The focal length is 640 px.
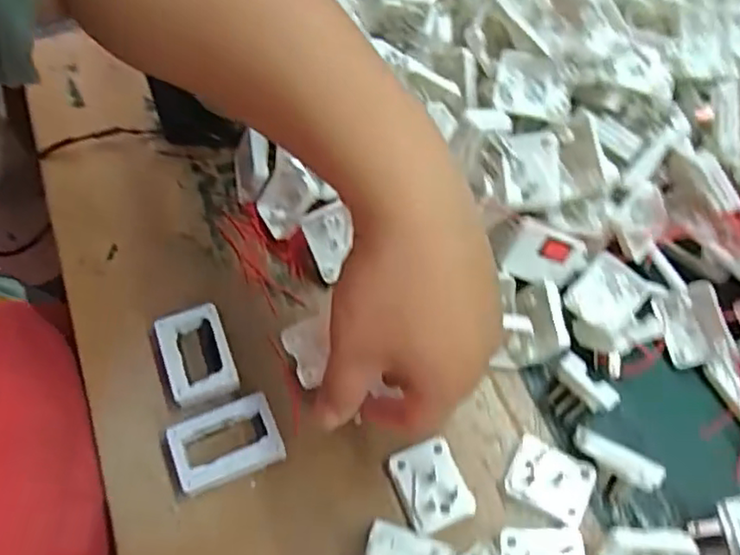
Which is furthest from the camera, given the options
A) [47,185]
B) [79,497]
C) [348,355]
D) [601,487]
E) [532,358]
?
[47,185]

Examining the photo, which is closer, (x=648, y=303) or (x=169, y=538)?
(x=169, y=538)

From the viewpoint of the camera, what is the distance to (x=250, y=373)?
0.41 m

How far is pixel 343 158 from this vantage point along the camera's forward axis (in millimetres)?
268

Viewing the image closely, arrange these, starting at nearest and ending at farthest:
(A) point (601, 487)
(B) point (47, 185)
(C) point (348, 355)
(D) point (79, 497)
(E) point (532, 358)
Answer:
(C) point (348, 355) < (D) point (79, 497) < (A) point (601, 487) < (E) point (532, 358) < (B) point (47, 185)

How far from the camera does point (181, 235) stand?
45.3cm

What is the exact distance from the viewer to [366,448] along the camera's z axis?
15.33 inches

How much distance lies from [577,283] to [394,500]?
180 millimetres

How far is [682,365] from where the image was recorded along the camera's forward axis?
42.2 cm

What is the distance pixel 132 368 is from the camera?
0.41 m

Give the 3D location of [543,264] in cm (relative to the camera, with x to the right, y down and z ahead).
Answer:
(11.3, -0.8, 41.7)

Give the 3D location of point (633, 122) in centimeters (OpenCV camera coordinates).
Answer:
(17.9, -10.5, 43.5)

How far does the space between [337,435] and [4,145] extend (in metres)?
0.46

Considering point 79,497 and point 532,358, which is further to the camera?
point 532,358

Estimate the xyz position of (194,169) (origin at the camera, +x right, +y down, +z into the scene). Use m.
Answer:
(-0.134, -0.083, 0.490)

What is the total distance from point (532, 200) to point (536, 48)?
3.75 inches

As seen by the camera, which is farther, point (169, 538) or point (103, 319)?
point (103, 319)

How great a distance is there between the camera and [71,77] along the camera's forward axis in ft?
1.72

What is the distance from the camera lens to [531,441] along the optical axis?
382 mm

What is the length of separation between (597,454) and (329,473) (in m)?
0.16

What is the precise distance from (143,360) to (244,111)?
0.19 meters

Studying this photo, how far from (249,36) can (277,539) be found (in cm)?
26.8

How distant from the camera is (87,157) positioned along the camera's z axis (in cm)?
48.7
